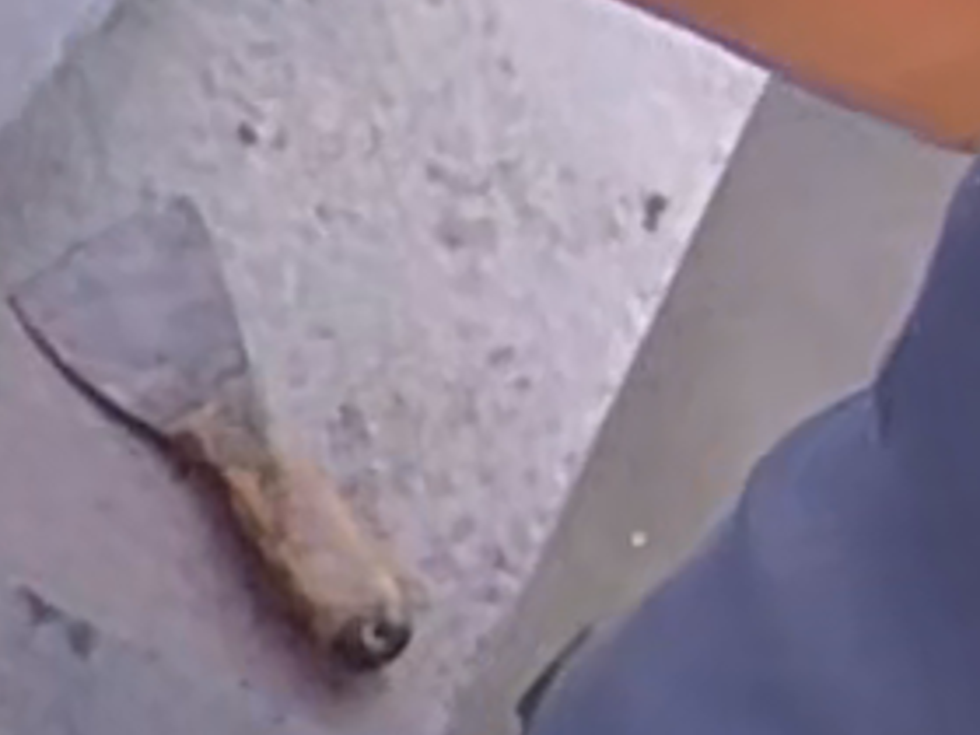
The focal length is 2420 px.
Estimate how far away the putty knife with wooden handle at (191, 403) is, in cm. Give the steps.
Opposite edges: (83, 239), (397, 660)
Physical size ≈ 18.2 cm
Size in the image = √((397 − 83)² + (660 − 239)²) = 525 px
Depth = focal length × physical size ÷ size in the image = 2420 × 18.2 ÷ 525 = 83.9 cm
